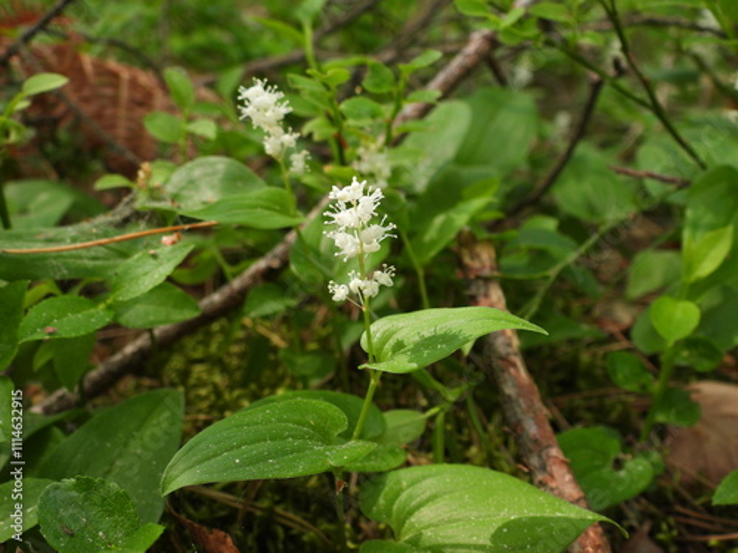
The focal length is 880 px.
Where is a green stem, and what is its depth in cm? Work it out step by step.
Position in the image: (561, 267)
Edge pixels: (521, 316), (617, 220)
Size in the image = sqrt((617 - 521)^2 + (316 - 220)^2) = 136 px
Physical size: about 4.8 cm
Distance from the camera = focal length * physical size / size in the image = 880 * 4.8 / 136 = 31.1 cm
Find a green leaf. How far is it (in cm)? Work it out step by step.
Position in the image: (263, 446)
Edge pixels: (167, 466), (347, 426)
Size in the image = sqrt((347 - 167)^2 + (466 - 426)^2) = 184 px
Physical size: about 4.5 cm
Distance from the camera = focal length * physical size / size in the image = 880 * 4.5 / 184 = 21.5 cm
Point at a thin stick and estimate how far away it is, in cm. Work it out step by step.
Position in the image: (248, 275)
Edge pixels: (36, 412), (492, 44)
Size in the image = sqrt((492 - 36)^2 + (412 - 44)^2) = 586 px
Physical size: about 20.6 cm
Distance from the camera = focal length * physical size / size in the image = 880 * 20.6 / 586 = 30.9 cm
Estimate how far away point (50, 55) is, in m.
0.418
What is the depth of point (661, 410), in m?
0.282
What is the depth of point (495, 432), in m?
0.295
